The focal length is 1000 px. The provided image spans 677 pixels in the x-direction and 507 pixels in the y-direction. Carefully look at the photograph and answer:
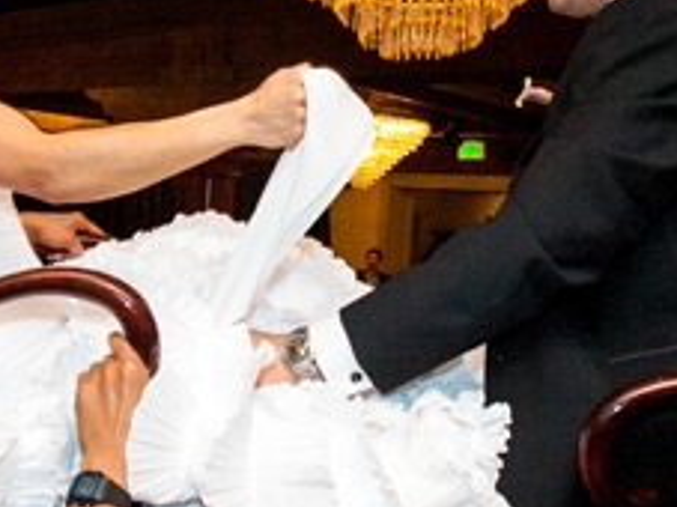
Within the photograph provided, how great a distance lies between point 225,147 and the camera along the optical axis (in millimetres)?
1573

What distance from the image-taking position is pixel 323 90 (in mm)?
1591

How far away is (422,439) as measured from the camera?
4.52 ft

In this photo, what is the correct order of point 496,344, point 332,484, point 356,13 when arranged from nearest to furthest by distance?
point 332,484
point 496,344
point 356,13

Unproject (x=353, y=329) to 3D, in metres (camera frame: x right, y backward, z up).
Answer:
(0.02, -1.47, -0.11)

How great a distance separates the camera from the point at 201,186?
19.1 ft

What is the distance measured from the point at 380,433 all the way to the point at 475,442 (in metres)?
0.13

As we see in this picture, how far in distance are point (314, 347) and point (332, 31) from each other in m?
4.55

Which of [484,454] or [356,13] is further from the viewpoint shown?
[356,13]

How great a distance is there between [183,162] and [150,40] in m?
5.21

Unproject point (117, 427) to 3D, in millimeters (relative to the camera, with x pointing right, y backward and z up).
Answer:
(-296, -1335, -233)

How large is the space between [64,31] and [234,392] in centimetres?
616

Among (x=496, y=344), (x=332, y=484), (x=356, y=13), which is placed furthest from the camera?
(x=356, y=13)

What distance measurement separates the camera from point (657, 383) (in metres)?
1.34

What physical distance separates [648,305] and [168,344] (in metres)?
0.72

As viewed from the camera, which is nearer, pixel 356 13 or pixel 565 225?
pixel 565 225

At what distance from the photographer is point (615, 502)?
136 centimetres

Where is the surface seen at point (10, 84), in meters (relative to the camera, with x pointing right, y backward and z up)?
(-2.43, -7.36, 1.25)

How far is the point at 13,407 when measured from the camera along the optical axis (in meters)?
1.53

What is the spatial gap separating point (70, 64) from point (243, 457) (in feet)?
20.1

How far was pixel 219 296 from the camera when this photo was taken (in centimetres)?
160

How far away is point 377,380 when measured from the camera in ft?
4.80

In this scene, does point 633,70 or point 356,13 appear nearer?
point 633,70
